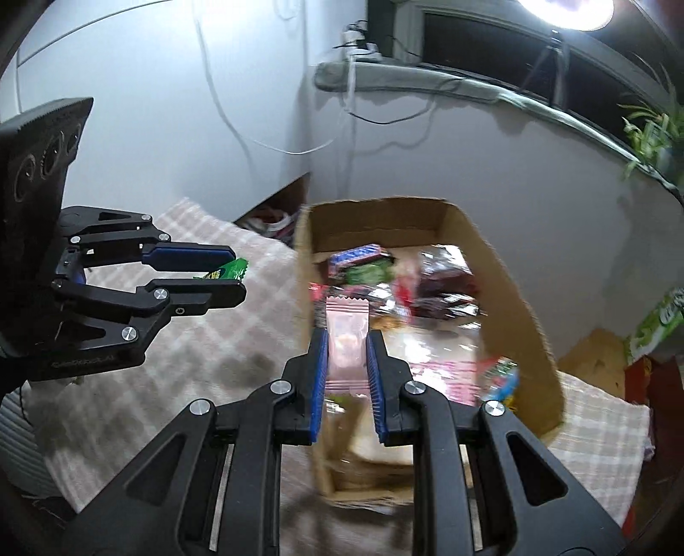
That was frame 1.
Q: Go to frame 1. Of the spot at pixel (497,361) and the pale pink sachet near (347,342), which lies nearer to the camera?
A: pale pink sachet near (347,342)
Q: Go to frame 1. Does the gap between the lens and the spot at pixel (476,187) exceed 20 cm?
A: Yes
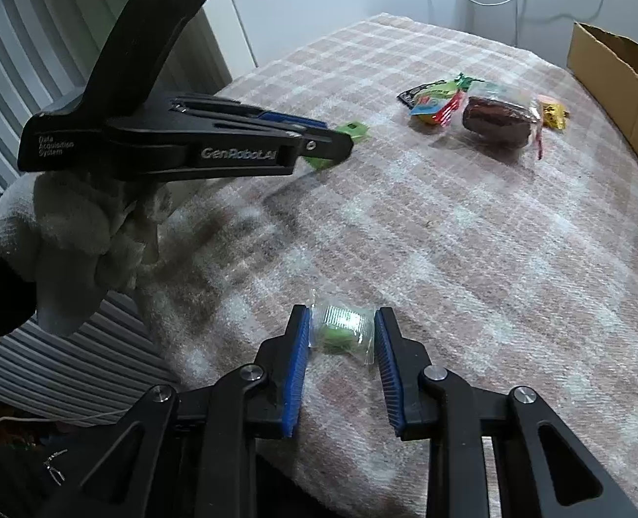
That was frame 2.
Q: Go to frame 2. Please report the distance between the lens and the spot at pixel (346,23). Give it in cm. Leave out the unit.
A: 35.9
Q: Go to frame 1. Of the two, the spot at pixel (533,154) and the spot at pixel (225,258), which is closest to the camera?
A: spot at pixel (225,258)
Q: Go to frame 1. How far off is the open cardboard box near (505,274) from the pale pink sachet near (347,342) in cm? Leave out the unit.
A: 15.8
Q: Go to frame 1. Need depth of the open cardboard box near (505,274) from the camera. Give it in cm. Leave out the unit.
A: 19.8
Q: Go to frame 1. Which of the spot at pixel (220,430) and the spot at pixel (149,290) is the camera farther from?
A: spot at pixel (149,290)
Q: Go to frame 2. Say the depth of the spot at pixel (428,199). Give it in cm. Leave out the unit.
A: 15.6
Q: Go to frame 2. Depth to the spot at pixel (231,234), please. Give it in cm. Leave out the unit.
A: 17.5
